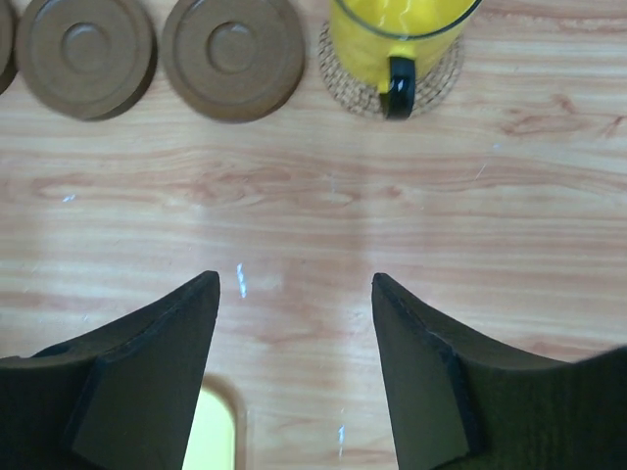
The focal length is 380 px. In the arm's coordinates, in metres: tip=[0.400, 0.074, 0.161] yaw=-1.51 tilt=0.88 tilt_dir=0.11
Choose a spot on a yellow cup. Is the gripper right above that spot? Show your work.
Yellow cup: pixel (388, 41)
Going straight down, the gripper lands at: (312, 260)
Offset right in the picture ≈ 0.044 m
Offset up in the picture ≈ 0.121 m
Picture right, in the arm's axes = (cos(yaw), sin(yaw)) = (cos(-1.51), sin(-1.51)) = (0.061, -0.998)
Picture up, in the arm's axes = (-sin(yaw), cos(yaw)) = (0.998, 0.061)
Move = offset right × picture right + offset up × picture up = 0.044 × (0.061, -0.998) + 0.121 × (0.998, 0.061) = (0.123, -0.037) m
Target = tip + move = (0.400, 0.074) + (0.123, -0.037) = (0.523, 0.037) m
Length of the move = √(0.123² + (-0.037)²) = 0.128 m
Lined up (within 0.02 m)? 0.128 ≥ 0.02, so no
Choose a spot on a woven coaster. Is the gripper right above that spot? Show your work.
Woven coaster: pixel (358, 97)
Going straight down, the gripper lands at: (312, 260)
Offset right in the picture ≈ 0.034 m
Offset up in the picture ≈ 0.122 m
Picture right, in the arm's axes = (cos(yaw), sin(yaw)) = (cos(-1.51), sin(-1.51)) = (0.061, -0.998)
Picture up, in the arm's axes = (-sin(yaw), cos(yaw)) = (0.998, 0.061)
Move = offset right × picture right + offset up × picture up = 0.034 × (0.061, -0.998) + 0.122 × (0.998, 0.061) = (0.124, -0.026) m
Target = tip + move = (0.400, 0.074) + (0.124, -0.026) = (0.524, 0.048) m
Length of the move = √(0.124² + (-0.026)²) = 0.127 m
Lined up (within 0.02 m)? 0.127 ≥ 0.02, so no
